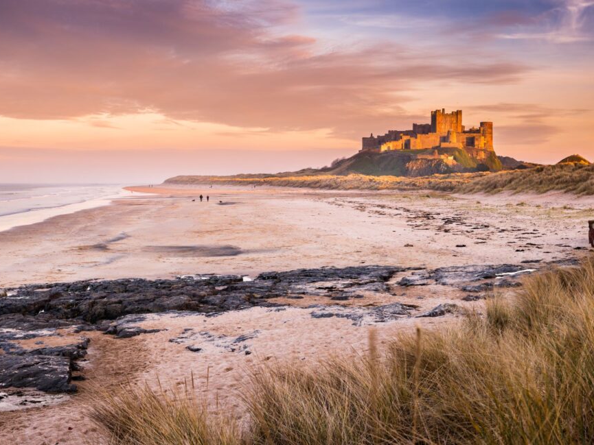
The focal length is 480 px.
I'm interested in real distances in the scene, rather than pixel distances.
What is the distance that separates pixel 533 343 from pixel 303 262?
26.7 ft

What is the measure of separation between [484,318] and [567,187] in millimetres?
27653

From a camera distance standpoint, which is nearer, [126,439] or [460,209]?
[126,439]

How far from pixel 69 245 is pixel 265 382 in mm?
14723

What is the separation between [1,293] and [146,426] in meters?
7.33

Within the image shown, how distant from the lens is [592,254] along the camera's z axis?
28.8 ft

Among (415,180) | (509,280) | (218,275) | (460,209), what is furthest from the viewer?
(415,180)

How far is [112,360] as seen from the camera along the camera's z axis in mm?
5185

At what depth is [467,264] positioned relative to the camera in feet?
33.4

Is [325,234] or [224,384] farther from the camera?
[325,234]

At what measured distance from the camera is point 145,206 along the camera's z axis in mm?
35915

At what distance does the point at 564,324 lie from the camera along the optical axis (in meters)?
3.48

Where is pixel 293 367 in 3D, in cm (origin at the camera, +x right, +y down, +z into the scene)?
(-3, 114, 374)

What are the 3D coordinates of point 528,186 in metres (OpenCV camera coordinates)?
(15.53, -2.44, 32.15)

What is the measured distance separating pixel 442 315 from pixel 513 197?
28556 mm

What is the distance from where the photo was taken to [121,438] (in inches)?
118

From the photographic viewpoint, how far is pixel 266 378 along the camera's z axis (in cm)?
341

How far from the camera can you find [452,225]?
58.3 feet

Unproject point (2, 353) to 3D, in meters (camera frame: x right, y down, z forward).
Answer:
(-3.23, 1.44, 5.25)

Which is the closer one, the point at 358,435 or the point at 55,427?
the point at 358,435

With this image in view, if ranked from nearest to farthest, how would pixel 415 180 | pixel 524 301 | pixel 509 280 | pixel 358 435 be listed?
pixel 358 435 < pixel 524 301 < pixel 509 280 < pixel 415 180

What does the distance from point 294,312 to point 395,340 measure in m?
2.31

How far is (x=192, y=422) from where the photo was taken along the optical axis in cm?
261
